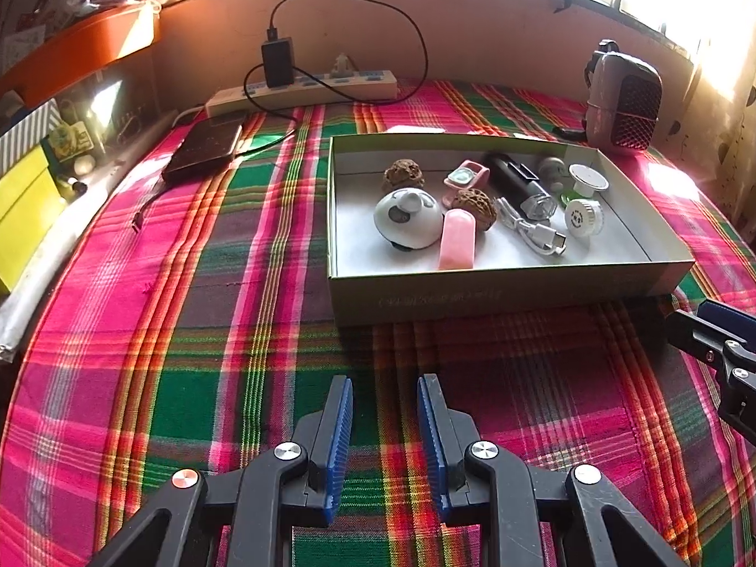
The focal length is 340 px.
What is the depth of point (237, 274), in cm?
19.1
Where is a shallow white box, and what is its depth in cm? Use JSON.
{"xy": [493, 298], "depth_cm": 15.9}
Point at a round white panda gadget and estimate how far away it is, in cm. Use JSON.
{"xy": [406, 216], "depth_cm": 19.3}
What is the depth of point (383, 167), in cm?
25.3
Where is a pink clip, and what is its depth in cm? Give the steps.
Position in the image: (456, 240)
Edge pixels: (441, 238), (475, 242)
Apparent size = sqrt((475 - 441)^2 + (242 - 238)^2) = 34 px
True size ≈ 1.8 cm
Distance = focal length * true size / apparent size = 340 * 1.8 / 34 = 18.0 cm
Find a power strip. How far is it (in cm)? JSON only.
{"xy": [299, 88], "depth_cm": 36.3}
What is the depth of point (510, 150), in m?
0.247
